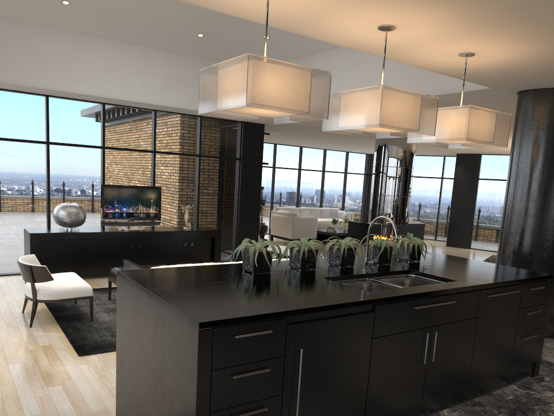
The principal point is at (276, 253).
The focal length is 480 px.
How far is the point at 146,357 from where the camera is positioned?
260 centimetres

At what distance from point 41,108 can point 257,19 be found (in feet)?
17.4

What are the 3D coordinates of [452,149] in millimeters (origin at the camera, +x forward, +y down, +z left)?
(12757, -2776, -4675)

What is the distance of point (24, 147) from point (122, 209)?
166 centimetres

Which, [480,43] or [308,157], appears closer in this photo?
[480,43]

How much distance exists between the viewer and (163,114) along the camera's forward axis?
27.2 ft

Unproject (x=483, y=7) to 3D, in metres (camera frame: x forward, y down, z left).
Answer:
(2.75, -1.42, -1.19)

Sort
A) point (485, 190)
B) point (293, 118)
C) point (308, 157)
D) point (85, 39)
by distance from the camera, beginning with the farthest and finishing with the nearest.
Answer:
1. point (308, 157)
2. point (485, 190)
3. point (85, 39)
4. point (293, 118)

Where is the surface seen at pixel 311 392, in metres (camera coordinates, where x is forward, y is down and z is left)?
(2.50, 0.72, -0.18)

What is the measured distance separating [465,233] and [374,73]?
29.7 ft

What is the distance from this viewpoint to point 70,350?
14.7ft

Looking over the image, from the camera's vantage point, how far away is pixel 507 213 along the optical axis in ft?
16.7

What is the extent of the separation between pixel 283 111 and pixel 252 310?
3.46ft

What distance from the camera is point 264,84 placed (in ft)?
7.95

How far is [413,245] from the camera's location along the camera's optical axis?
4007 millimetres

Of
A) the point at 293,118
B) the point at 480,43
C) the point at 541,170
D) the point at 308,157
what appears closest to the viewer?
the point at 293,118

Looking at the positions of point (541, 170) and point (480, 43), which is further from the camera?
point (541, 170)

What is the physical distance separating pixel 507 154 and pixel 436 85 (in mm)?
9092

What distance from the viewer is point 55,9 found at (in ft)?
20.2

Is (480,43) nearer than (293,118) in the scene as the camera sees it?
No

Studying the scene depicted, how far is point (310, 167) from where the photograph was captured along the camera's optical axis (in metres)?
15.3

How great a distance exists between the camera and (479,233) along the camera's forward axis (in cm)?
1388

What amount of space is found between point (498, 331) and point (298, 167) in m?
12.1
